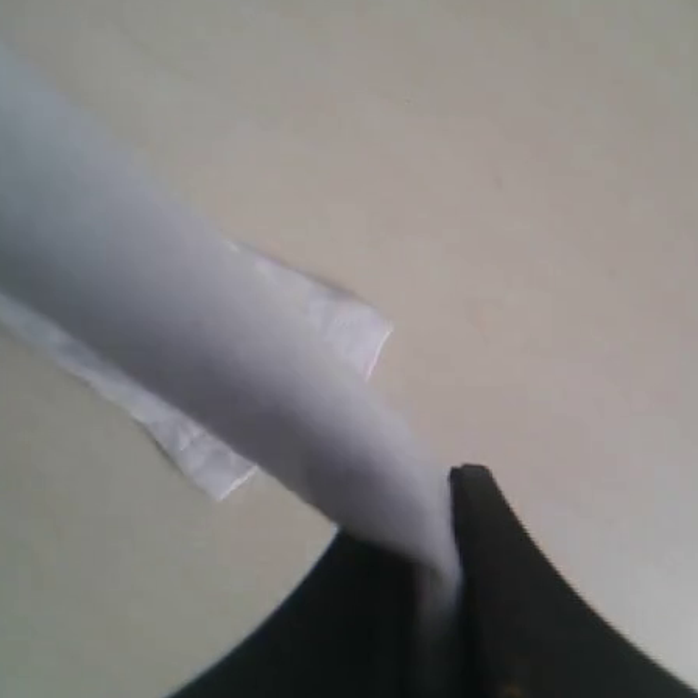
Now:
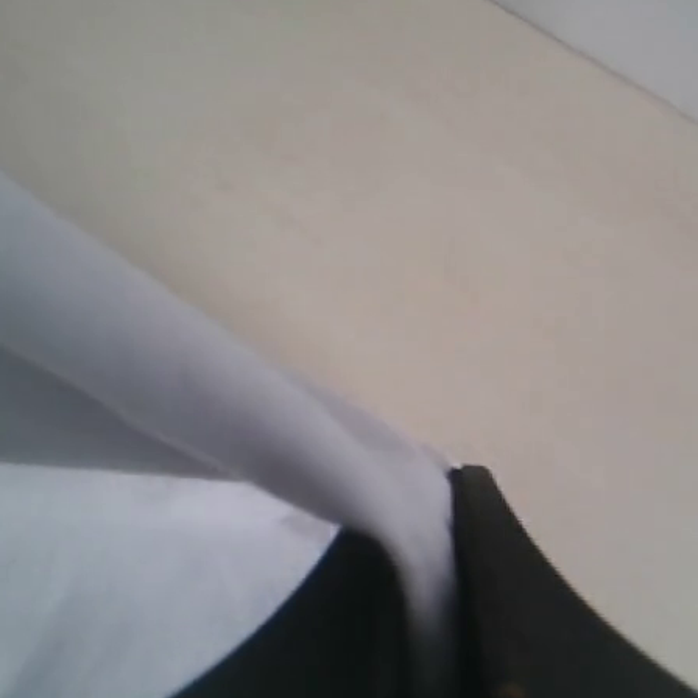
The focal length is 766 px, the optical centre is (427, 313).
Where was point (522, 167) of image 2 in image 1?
out of view
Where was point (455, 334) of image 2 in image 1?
[499, 44]
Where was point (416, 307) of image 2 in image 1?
[472, 17]
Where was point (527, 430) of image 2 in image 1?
[542, 129]
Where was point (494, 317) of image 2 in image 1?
[531, 37]
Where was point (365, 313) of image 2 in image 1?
[432, 13]
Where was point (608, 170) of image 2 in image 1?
out of view
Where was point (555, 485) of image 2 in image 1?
[556, 173]
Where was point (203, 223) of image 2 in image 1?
out of view
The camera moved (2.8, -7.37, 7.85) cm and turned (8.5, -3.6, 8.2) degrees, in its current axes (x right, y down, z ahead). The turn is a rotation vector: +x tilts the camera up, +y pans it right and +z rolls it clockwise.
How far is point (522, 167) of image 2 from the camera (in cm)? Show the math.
Match in image 1: out of view, so can't triangulate
Estimated depth ≈ 26.7 cm
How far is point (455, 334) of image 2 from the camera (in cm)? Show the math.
Match in image 1: (499, 44)
Lens distortion: small
Corrected for the turn = (499, 44) rotated by (-8.5, 3.6, -8.2) degrees = (514, 154)
Parallax in y = 154 - 334 = -180 px
Pixels from centre = 154 - 313 = -159 px
Depth = (focal length · move down - pixels from centre · move ahead) / parallax = (766 · (-7.37) - (-159) · 7.85) / (-180) = (-5645.42 - (-1248.15)) / (-180) = -4397.27 / (-180) = 24.4 cm
